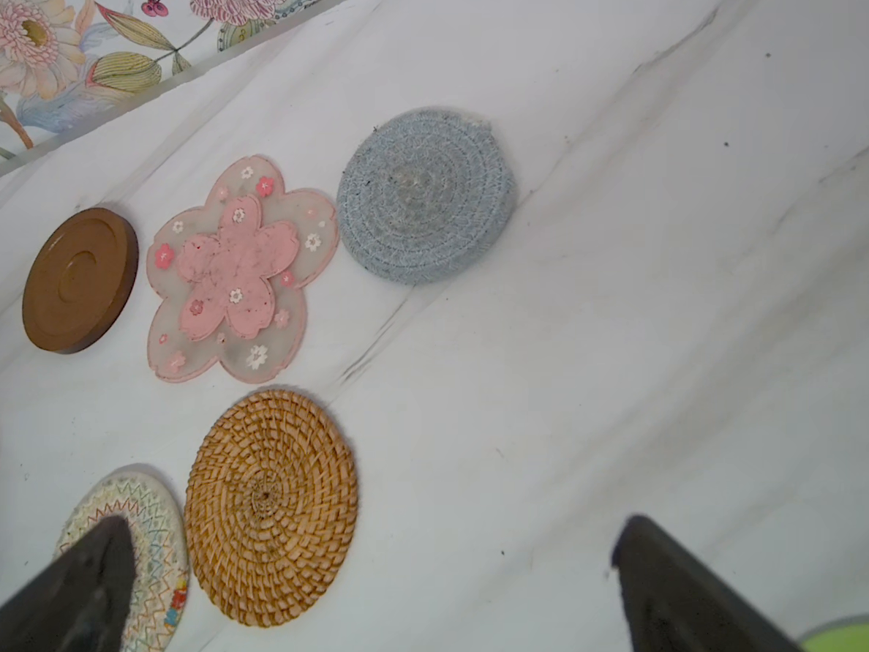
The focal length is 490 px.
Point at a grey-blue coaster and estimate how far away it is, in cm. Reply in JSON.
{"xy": [429, 180], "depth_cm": 28.6}
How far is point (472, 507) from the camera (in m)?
0.226
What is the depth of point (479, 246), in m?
0.264
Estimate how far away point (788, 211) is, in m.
0.216
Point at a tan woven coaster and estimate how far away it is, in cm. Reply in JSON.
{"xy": [273, 484], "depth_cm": 26.4}
